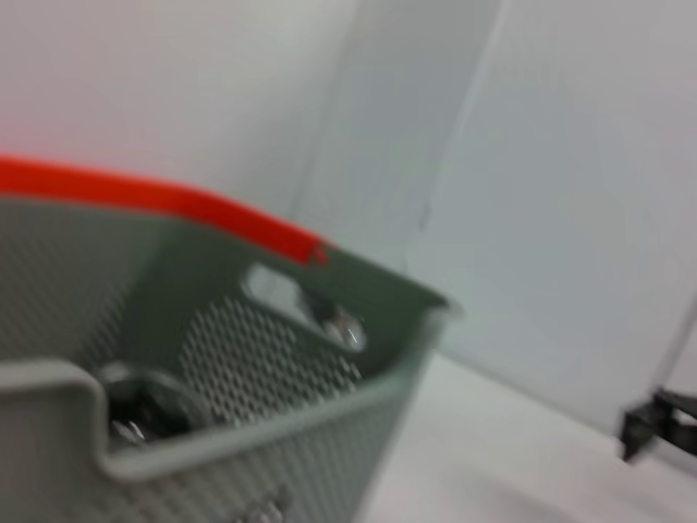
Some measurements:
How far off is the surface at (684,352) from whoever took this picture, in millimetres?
841 mm
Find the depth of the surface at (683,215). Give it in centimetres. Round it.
84 cm
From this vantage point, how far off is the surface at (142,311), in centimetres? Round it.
51 cm
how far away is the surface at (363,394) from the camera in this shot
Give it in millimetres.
308 mm
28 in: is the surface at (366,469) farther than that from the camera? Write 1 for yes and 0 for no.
0
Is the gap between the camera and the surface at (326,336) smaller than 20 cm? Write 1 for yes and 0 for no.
0
